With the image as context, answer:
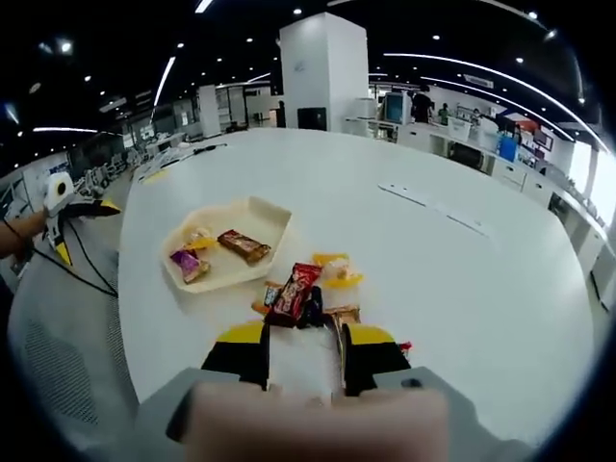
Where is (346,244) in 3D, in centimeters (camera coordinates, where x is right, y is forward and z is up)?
(5.8, 29.4, -1.4)

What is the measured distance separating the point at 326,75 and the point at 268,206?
2832mm

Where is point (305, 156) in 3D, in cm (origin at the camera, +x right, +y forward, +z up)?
(-0.2, 69.4, 28.4)

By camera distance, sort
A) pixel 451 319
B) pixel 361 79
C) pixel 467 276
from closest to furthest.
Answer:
1. pixel 451 319
2. pixel 467 276
3. pixel 361 79

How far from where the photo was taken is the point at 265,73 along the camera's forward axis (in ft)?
16.549

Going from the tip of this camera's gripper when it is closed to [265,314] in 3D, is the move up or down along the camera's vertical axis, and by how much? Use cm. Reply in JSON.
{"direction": "down", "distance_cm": 3.0}

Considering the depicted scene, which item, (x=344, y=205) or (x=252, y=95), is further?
(x=252, y=95)

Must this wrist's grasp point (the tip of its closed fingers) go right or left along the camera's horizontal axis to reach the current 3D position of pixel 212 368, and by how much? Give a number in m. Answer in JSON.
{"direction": "left", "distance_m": 0.047}

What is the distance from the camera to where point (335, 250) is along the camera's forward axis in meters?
0.286

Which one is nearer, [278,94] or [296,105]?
[296,105]

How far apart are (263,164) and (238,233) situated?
0.423 meters

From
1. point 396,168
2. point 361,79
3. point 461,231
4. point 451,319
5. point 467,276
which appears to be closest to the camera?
point 451,319

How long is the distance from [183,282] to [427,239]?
1.207ft

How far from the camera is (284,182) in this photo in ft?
1.629

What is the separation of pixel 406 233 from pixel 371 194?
14.6 centimetres

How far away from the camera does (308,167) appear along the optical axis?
0.579 meters

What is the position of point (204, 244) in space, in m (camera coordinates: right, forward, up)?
(-0.150, 0.275, -0.014)

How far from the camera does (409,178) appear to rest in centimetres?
50.5

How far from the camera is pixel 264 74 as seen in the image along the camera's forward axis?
5070mm

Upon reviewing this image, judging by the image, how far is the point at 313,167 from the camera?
57.7 centimetres

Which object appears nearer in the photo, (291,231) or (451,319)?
(451,319)

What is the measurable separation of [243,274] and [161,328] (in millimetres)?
132

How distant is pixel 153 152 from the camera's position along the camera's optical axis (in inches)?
148.83

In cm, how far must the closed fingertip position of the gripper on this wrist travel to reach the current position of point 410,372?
7.9

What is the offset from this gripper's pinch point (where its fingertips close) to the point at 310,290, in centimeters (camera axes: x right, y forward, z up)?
(-0.6, 9.5, -0.6)

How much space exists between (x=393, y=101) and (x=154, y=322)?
2.636 m

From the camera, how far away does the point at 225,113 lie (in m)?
5.477
